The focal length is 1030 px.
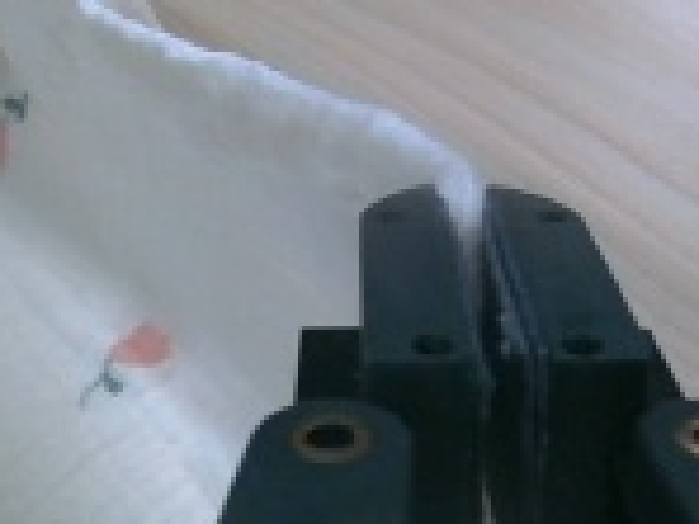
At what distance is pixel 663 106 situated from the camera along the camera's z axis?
10.94 inches

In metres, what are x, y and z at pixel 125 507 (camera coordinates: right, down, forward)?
(-0.049, 0.054, 0.230)

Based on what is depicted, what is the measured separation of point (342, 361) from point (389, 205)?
0.087 ft

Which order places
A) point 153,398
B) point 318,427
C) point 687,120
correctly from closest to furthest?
point 318,427, point 153,398, point 687,120

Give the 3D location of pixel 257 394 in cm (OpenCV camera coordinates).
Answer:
(-2.0, 2.9, 23.2)

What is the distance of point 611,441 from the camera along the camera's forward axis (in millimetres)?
78

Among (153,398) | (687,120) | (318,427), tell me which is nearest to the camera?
(318,427)

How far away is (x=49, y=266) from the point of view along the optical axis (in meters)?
0.284

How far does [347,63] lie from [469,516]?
0.252 metres

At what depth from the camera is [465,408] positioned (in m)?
0.078

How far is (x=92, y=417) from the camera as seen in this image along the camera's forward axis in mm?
248

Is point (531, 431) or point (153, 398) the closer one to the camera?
point (531, 431)

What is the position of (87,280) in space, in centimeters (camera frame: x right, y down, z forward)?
(-6.9, 0.5, 27.4)

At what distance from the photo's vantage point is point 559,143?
277 millimetres

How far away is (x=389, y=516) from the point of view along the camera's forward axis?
6.2cm

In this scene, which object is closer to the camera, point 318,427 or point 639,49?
point 318,427

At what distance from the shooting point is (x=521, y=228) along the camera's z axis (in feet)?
0.324

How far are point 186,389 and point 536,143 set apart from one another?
0.114 m

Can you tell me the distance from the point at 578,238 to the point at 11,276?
8.66 inches

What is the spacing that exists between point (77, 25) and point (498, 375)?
160 millimetres

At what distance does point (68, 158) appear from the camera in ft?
0.860

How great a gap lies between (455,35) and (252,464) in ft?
0.873
